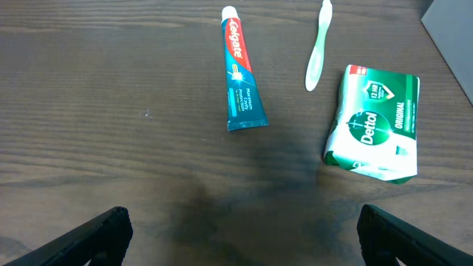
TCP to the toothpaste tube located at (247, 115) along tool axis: 0.118 meters
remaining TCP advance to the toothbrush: 0.164 meters
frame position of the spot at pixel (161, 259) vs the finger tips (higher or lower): Lower
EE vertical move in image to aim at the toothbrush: Up
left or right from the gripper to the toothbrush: Right
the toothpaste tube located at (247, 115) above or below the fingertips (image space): Above
